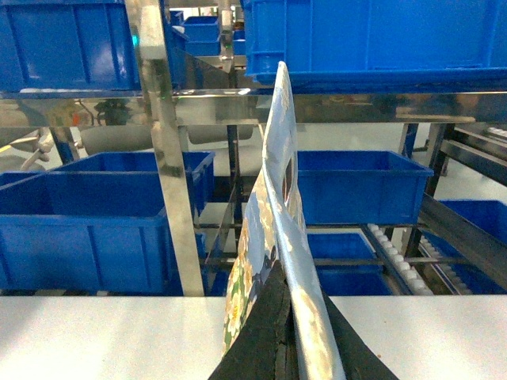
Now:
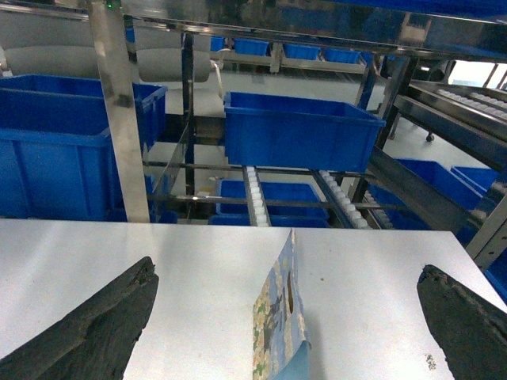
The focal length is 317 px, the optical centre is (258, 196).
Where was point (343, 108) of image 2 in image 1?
[387, 157]
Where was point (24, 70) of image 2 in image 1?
[95, 146]
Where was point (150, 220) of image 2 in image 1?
[204, 292]
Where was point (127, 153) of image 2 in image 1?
[183, 236]
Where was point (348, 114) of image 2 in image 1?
[393, 163]
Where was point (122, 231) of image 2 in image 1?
[179, 306]
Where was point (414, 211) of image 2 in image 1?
[477, 266]
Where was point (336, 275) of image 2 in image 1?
[394, 351]
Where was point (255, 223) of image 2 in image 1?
hidden
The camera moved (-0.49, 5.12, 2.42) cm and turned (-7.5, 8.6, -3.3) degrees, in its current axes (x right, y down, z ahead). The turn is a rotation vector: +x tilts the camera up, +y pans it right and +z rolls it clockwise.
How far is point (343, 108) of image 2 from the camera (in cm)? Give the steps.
In image 1: (387, 157)
Lens distortion: small
Without the rotation = (387, 157) rotated by (7.5, -8.6, 3.3) degrees = (340, 123)
Disparity in y = 123 − 108 = 15 px
Pixels from centre = 123 − 196 = -73 px
Depth = (focal length × move down − pixels from centre × move ahead) / disparity = (317 × 5.12 − (-73) × 2.42) / 15 = (1623.04 − (-176.66)) / 15 = 1799.7 / 15 = 120.0 cm
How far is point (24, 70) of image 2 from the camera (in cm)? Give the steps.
In image 1: (95, 146)
Lens distortion: small
Without the rotation = (95, 146) rotated by (7.5, -8.6, 3.3) degrees = (27, 83)
Disparity in y = 83 − 70 = 13 px
Pixels from centre = 83 − 196 = -113 px
Depth = (focal length × move down − pixels from centre × move ahead) / disparity = (317 × 5.12 − (-113) × 2.42) / 13 = (1623.04 − (-273.46)) / 13 = 1896.5 / 13 = 145.9 cm
